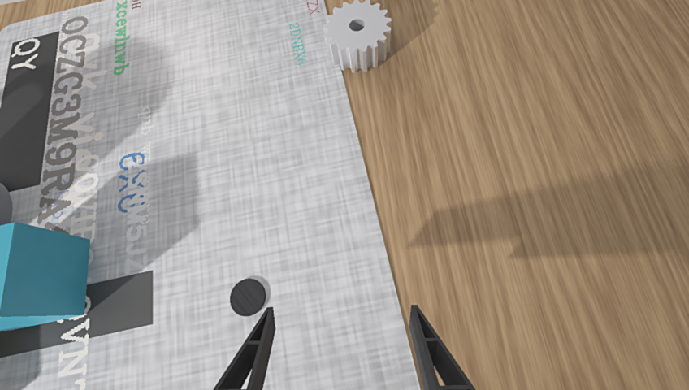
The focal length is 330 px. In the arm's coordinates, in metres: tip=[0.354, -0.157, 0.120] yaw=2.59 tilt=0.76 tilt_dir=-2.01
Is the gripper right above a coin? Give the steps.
Coin: pixel (248, 297)
Where the gripper would land, going straight down: (350, 315)
Gap right in the picture ≈ -0.061 m
Gap up in the picture ≈ 0.011 m
Picture right, in the arm's axes = (cos(yaw), sin(yaw)) = (cos(2.59), sin(2.59)) = (-0.852, 0.524)
Picture up, in the arm's axes = (-sin(yaw), cos(yaw)) = (-0.524, -0.852)
Move = gap right × picture right + gap up × picture up = -0.061 × (-0.852, 0.524) + 0.011 × (-0.524, -0.852) = (0.046, -0.041) m
Goal = tip + move = (0.354, -0.157) + (0.046, -0.041) = (0.400, -0.198) m
Length of the move = √(0.046² + (-0.041)²) = 0.062 m
Lined up (within 0.02 m)? 0.062 ≥ 0.02, so no
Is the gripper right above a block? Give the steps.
Block: pixel (41, 275)
Where the gripper would land, going straight down: (350, 315)
Gap right in the picture ≈ -0.170 m
Gap up in the picture ≈ 0.024 m
Picture right, in the arm's axes = (cos(yaw), sin(yaw)) = (cos(2.59), sin(2.59)) = (-0.852, 0.524)
Picture up, in the arm's axes = (-sin(yaw), cos(yaw)) = (-0.524, -0.852)
Move = gap right × picture right + gap up × picture up = -0.170 × (-0.852, 0.524) + 0.024 × (-0.524, -0.852) = (0.132, -0.110) m
Goal = tip + move = (0.354, -0.157) + (0.132, -0.110) = (0.486, -0.267) m
Length of the move = √(0.132² + (-0.110)²) = 0.172 m
Lined up (within 0.02 m)? 0.172 ≥ 0.02, so no
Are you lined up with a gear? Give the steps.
Gear: pixel (358, 43)
Where the gripper would land, going straight down: (350, 315)
Gap right in the picture ≈ 0.013 m
Gap up in the picture ≈ 0.177 m
Picture right, in the arm's axes = (cos(yaw), sin(yaw)) = (cos(2.59), sin(2.59)) = (-0.852, 0.524)
Picture up, in the arm's axes = (-sin(yaw), cos(yaw)) = (-0.524, -0.852)
Move = gap right × picture right + gap up × picture up = 0.013 × (-0.852, 0.524) + 0.177 × (-0.524, -0.852) = (-0.104, -0.144) m
Goal = tip + move = (0.354, -0.157) + (-0.104, -0.144) = (0.250, -0.301) m
Length of the move = √((-0.104)² + (-0.144)²) = 0.178 m
Lined up (within 0.02 m)? 0.178 ≥ 0.02, so no
